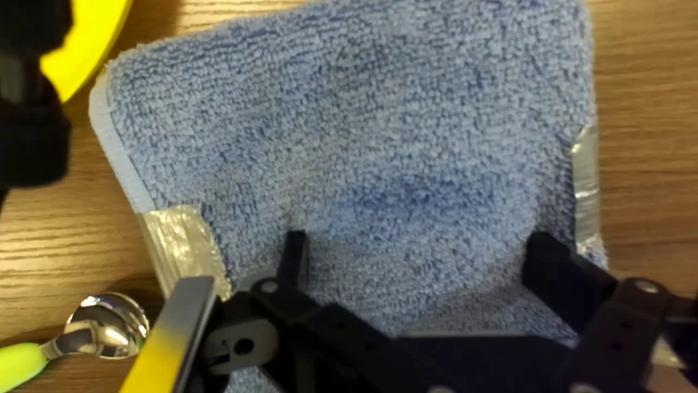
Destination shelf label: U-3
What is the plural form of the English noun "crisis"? The plural form of "crisis" is "crises".
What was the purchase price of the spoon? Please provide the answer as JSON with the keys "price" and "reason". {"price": null, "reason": "The purchase price cannot be determined from the photograph."}
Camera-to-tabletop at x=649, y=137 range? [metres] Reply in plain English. Relative to the camera, the tabletop at x=649, y=137 sits at a depth of 0.173 metres.
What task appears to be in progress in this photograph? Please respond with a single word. Manipulation
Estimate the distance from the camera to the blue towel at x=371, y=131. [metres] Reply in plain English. The blue towel at x=371, y=131 is at a depth of 0.154 metres.
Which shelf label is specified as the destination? Shelf label U-3
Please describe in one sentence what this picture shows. A blue cloth with silvery tape at its edges lies on a wood-grain surface beneath a black gripper, with a spoon that has a green handle at the lower left and part of a yellow object at the upper left.
